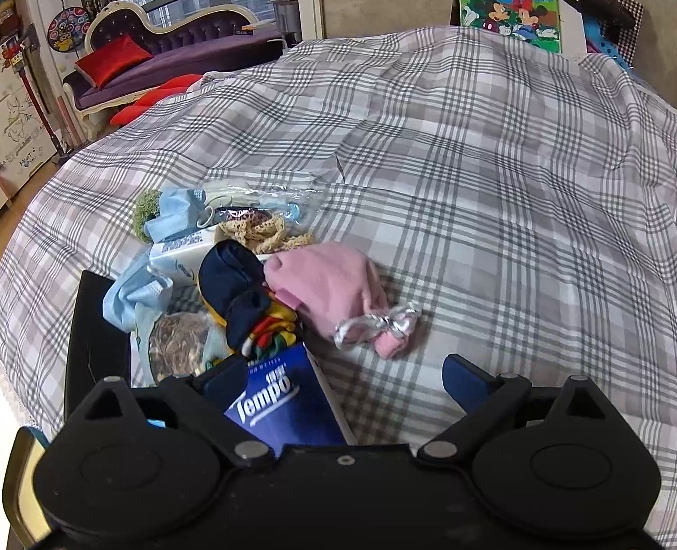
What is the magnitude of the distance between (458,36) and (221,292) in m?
0.614

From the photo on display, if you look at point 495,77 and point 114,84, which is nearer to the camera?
point 495,77

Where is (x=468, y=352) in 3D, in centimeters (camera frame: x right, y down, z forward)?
(10.0, 6.0, 22.9)

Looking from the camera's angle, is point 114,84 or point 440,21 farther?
point 114,84

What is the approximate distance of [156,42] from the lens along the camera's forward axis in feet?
4.607

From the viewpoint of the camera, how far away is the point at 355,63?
537 mm

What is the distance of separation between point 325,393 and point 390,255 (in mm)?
154

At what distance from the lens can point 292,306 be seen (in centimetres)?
19.5

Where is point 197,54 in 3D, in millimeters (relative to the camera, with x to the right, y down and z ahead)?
(-633, -978, 1084)

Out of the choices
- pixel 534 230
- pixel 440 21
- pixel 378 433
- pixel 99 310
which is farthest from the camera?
pixel 440 21

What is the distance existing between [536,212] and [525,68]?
12.83 inches

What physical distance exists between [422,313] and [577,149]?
1.318 ft

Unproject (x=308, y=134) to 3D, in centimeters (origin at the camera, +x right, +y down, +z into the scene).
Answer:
(-4.6, -20.8, 44.3)

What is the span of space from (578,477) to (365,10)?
89.4 cm

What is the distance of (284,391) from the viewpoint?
16.9cm

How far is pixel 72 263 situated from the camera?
1.109 ft

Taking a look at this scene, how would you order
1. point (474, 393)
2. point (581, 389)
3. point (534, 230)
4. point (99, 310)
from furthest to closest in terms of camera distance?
1. point (534, 230)
2. point (99, 310)
3. point (474, 393)
4. point (581, 389)

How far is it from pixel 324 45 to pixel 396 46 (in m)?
0.159

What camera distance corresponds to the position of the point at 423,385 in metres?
0.218

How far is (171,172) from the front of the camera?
15.43 inches

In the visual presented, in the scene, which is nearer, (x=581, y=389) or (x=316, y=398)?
(x=581, y=389)

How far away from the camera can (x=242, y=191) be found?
12.94 inches

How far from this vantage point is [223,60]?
105.8 cm
